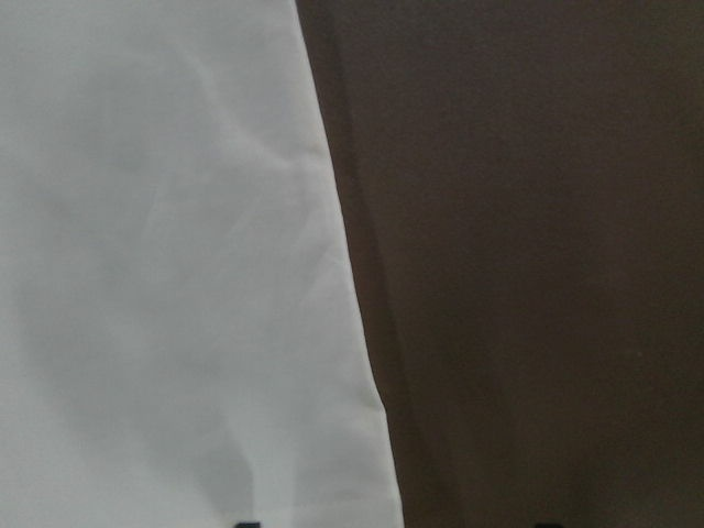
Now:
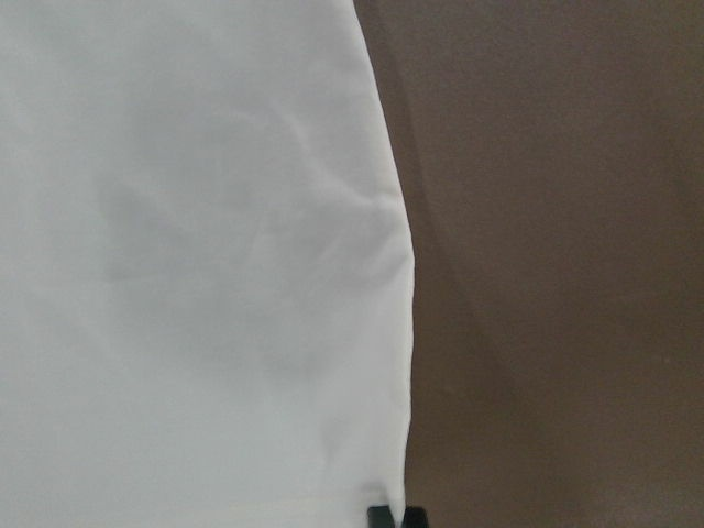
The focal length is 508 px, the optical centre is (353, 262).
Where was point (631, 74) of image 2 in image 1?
[602, 15]
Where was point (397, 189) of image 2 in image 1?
[324, 148]
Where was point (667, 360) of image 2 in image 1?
[641, 355]
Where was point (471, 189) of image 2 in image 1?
[413, 150]
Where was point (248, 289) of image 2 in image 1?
[140, 270]
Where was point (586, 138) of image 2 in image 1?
[549, 90]
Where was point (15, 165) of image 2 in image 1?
out of view
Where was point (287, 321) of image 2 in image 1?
[189, 310]
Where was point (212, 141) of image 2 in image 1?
[99, 87]
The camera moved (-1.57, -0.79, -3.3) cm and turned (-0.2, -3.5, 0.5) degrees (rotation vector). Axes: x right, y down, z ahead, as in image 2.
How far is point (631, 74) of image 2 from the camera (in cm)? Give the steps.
In image 1: (602, 15)
Lens distortion: small
With the camera's turn undone = (602, 15) rotated by (0.2, 3.5, -0.5) degrees = (640, 2)
Parallax in y = 2 - 74 = -72 px
Pixels from centre = 2 - 262 = -260 px
Depth = (focal length * move down - pixels from centre * move ahead) / parallax = (508 * (-0.79) - (-260) * (-3.3)) / (-72) = (-401.32 - 858) / (-72) = -1259.32 / (-72) = 17.5 cm
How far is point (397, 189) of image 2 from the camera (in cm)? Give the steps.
In image 1: (324, 148)
Lens distortion: small
With the camera's turn undone = (324, 148) rotated by (0.2, 3.5, -0.5) degrees = (354, 146)
Parallax in x = 354 - 397 = -43 px
Pixels from centre = 354 - 353 = 1 px
Depth = (focal length * move right - pixels from centre * move ahead) / parallax = (508 * (-1.57) - 1 * (-3.3)) / (-43) = (-797.56 - (-3.3)) / (-43) = -794.26 / (-43) = 18.5 cm
